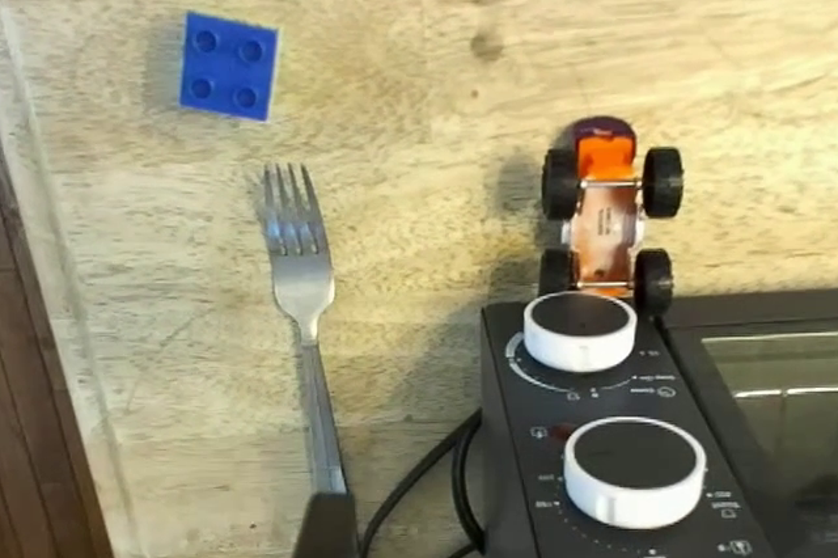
To pass between the blue block at pixel (x=227, y=47) and the toy car without going around either, which side of the toy car should the fingers skim past, left or right? Left.
If the photo were rotated 180 degrees, would the toy car be to the left or right of the blue block at pixel (x=227, y=47)? Left.
If this photo were turned upside down, which would then appear higher in it: the toy car or the blue block at pixel (x=227, y=47)? The toy car.
